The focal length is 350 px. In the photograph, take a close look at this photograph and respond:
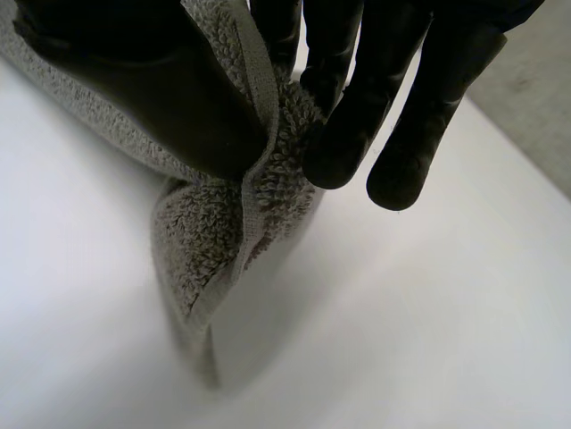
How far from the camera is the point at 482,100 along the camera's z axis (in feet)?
2.12

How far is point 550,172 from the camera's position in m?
0.61

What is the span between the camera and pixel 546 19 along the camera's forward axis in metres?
0.55

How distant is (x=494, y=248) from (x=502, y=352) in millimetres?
134

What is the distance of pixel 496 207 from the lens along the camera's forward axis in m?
0.49

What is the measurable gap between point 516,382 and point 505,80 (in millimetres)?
513

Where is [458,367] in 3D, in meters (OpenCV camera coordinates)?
(0.157, 0.139, 0.311)

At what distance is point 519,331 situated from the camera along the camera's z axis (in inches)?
14.11

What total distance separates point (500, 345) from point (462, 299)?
0.175 feet

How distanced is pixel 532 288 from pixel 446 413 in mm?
210

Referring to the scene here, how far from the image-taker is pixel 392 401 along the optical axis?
0.28m

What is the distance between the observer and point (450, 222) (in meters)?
0.42

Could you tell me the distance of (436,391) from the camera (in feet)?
0.97

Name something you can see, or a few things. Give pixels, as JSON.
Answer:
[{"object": "towel", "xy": [233, 224]}]

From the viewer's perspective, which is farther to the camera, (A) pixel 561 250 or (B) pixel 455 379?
(A) pixel 561 250

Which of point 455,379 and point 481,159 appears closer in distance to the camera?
point 455,379

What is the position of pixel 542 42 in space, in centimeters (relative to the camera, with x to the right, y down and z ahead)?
(41.7, -27.1, 55.9)
